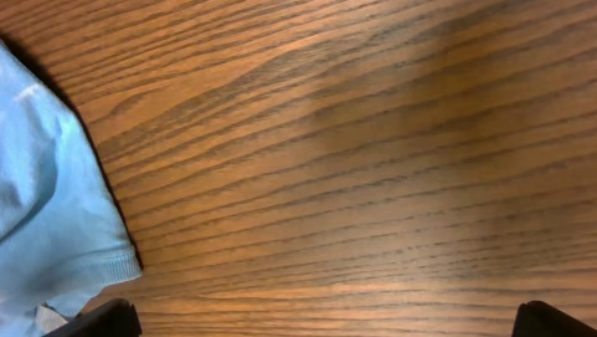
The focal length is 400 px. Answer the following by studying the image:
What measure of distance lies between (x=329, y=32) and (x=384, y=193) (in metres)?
0.07

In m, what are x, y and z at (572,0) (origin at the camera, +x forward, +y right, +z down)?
(0.136, 0.097, -0.060)

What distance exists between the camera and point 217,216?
8.54 inches

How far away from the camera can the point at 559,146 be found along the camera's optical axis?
154 mm

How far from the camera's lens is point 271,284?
0.734 ft

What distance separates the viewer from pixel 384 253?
0.20 m

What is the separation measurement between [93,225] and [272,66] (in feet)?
0.49

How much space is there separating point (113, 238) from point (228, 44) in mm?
139

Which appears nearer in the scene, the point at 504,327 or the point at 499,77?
the point at 499,77

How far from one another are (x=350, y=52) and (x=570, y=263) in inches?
5.27

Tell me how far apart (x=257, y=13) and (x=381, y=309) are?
0.512 ft

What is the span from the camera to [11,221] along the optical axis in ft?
0.81

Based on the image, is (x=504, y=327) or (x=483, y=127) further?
(x=504, y=327)

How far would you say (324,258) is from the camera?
0.21 meters

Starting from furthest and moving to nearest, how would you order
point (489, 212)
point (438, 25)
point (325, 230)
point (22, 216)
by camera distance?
point (22, 216) > point (325, 230) > point (489, 212) > point (438, 25)

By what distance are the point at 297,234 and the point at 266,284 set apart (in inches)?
1.55

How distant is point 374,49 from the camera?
163mm

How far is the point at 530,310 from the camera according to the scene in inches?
3.35

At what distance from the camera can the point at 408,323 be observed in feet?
0.68

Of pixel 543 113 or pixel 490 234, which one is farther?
pixel 490 234

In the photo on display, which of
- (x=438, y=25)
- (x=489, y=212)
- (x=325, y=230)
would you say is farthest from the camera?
(x=325, y=230)

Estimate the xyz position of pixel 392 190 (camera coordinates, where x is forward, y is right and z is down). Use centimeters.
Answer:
(18.2, 4.4, 1.0)

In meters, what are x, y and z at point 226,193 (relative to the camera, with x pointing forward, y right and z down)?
(0.210, -0.036, 0.013)
